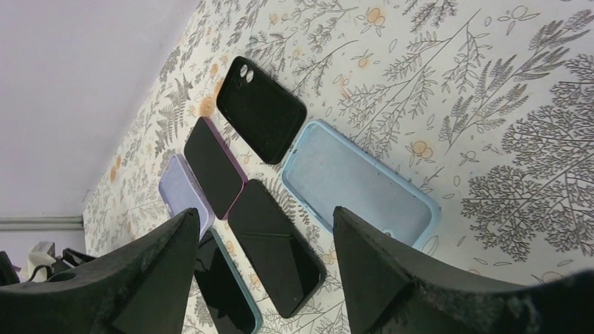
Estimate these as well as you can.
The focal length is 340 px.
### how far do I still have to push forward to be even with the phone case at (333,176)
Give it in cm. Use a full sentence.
For the fingertips to be even with the phone case at (333,176), the arm must advance 11.6 cm.

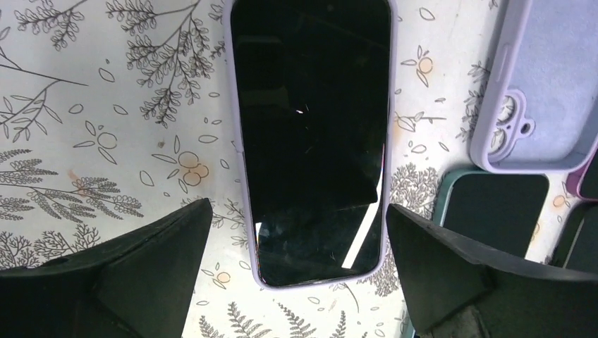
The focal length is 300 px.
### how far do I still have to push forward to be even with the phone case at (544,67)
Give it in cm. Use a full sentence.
For the fingertips to be even with the phone case at (544,67), the arm must advance 6.7 cm.

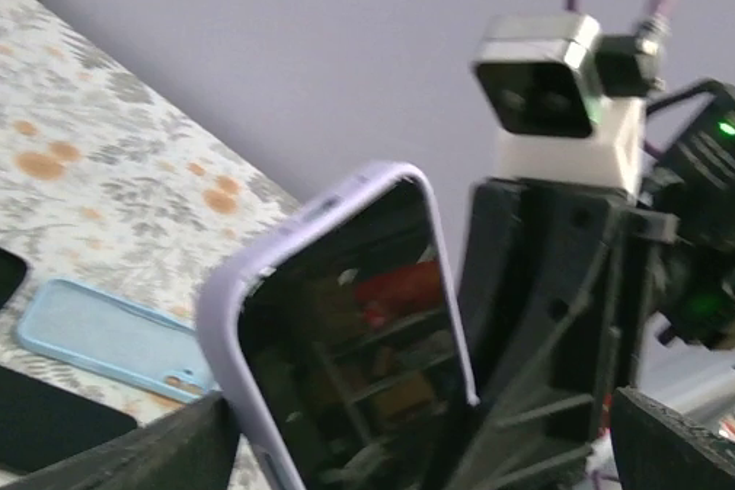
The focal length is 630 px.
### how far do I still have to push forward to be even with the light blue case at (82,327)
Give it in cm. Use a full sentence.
For the fingertips to be even with the light blue case at (82,327), the arm must advance 23.5 cm.

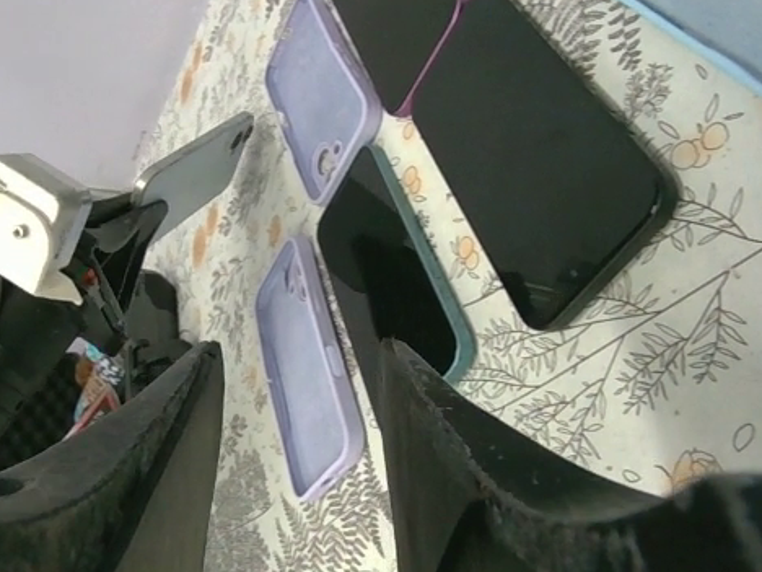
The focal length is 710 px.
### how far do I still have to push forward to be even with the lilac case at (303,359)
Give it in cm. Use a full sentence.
For the fingertips to be even with the lilac case at (303,359), the arm must advance 15.6 cm.

